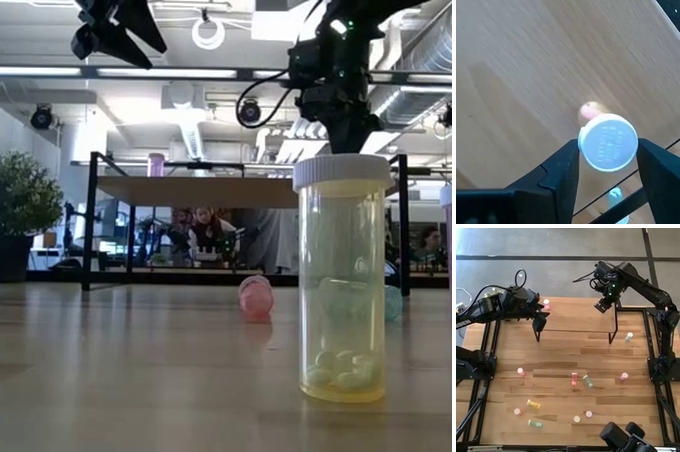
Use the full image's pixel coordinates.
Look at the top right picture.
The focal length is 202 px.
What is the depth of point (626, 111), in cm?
15.1
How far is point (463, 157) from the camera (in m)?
0.16
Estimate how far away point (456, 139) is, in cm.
15.7
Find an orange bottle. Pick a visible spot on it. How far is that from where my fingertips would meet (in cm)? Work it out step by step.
Where the fingertips would meet: pixel (611, 147), depth ≈ 10.9 cm
Orange bottle: pixel (606, 142), depth ≈ 9.5 cm
Forward = object depth - fingertip depth = 9.5 - 10.9 = -1.4 cm
Right of the fingertips ≈ -0.4 cm
Down from the fingertips ≈ -0.4 cm
Total distance = sqrt(forward^2 + right^2 + down^2) = sqrt((-1.4)^2 + (-0.4)^2 + (-0.4)^2) = 1.5 cm
